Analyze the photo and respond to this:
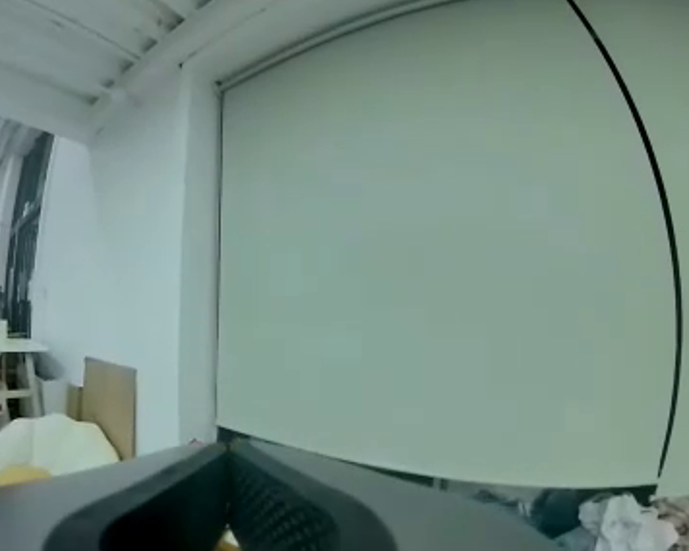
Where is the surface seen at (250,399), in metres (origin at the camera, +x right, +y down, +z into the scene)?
(-0.379, 0.537, 1.151)

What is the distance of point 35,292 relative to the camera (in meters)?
1.743

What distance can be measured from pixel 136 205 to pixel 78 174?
1127mm

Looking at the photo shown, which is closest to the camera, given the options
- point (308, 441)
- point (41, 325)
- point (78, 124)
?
point (308, 441)

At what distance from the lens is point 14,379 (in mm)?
1162

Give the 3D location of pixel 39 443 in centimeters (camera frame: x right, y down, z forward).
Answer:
(-158.1, 93.9, 85.8)

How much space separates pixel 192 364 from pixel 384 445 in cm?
84.1

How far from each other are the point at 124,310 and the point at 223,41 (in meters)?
1.522

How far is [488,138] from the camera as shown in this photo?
1.015 metres

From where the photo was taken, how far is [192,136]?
123.3cm

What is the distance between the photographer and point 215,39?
1228 millimetres

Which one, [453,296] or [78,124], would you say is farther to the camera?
[78,124]

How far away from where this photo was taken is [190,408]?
1068mm

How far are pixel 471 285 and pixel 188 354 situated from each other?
1.107 metres

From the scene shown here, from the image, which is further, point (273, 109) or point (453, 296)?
point (273, 109)

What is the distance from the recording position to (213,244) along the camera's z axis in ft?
4.273

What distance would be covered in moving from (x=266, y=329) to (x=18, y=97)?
2.284 m

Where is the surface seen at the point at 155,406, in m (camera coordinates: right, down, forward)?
(-0.819, 0.606, 1.053)

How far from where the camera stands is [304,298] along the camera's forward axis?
1.143m

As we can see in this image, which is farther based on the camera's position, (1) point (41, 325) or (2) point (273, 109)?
(1) point (41, 325)

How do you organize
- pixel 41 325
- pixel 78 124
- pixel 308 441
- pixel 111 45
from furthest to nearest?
pixel 41 325
pixel 78 124
pixel 111 45
pixel 308 441

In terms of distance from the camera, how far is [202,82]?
52.56 inches

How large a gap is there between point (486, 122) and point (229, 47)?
4.110 feet
